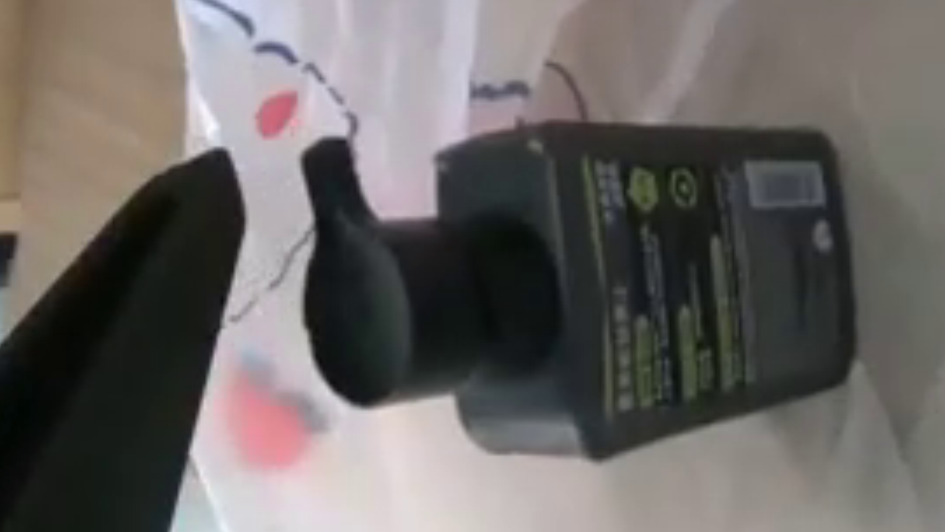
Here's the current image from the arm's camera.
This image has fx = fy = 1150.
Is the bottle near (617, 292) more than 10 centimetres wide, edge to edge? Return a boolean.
false
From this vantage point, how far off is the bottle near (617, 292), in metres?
I'd say 0.211 metres.
